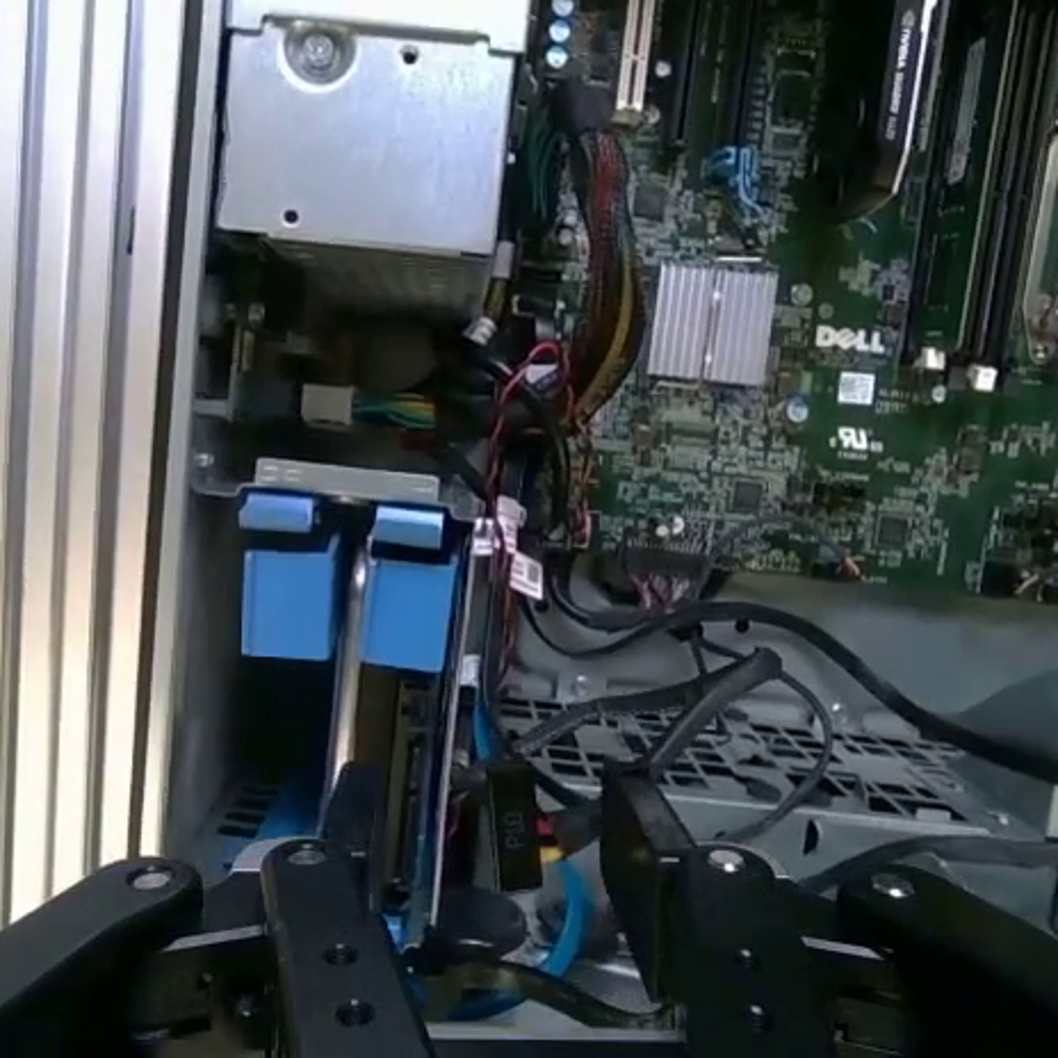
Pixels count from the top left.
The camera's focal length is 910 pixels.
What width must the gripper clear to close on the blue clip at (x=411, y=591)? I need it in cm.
Approx. 2.1 cm
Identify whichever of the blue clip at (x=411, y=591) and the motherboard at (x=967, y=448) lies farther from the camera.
The motherboard
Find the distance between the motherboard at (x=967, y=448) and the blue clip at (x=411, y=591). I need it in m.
Approx. 0.251 m
